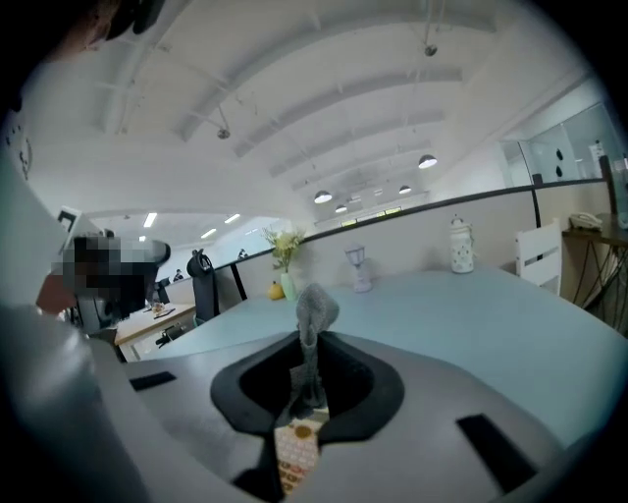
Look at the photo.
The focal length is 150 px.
**Locate a grey cloth and estimate the distance from the camera (feet).**
(314, 315), 0.3 feet

